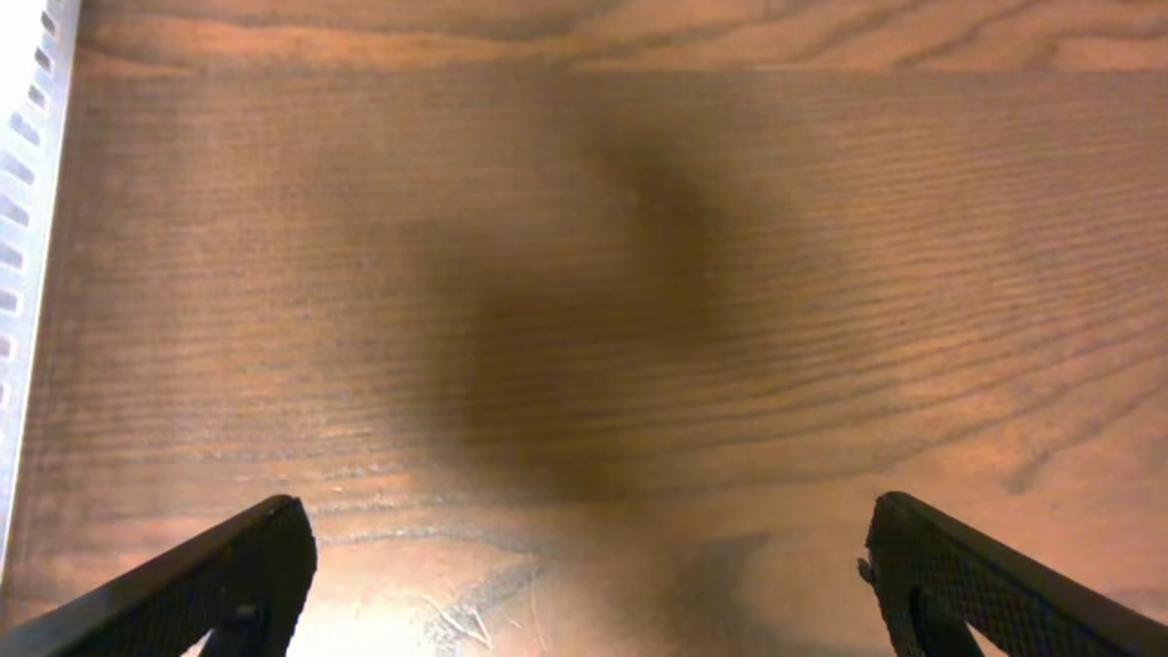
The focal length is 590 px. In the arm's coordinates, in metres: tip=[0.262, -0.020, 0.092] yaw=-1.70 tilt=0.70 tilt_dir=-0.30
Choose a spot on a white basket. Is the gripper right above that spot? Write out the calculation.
White basket: at (28, 274)
Going straight down, the gripper lands at: (535, 513)
Gap right in the image ~ -0.166 m
Gap up in the image ~ 0.073 m
Image right, in the arm's axes = (cos(yaw), sin(yaw)) = (cos(-1.70), sin(-1.70)) = (-0.129, -0.992)
Image up, in the arm's axes = (-sin(yaw), cos(yaw)) = (0.992, -0.129)
Move = gap right * image right + gap up * image up = -0.166 * (-0.129, -0.992) + 0.073 * (0.992, -0.129) = (0.094, 0.155) m
Goal = tip + move = (0.262, -0.020) + (0.094, 0.155) = (0.356, 0.135) m
Length of the move = sqrt(0.094**2 + 0.155**2) = 0.181 m
Lined up (within 0.02 m)? 0.181 >= 0.02, so no
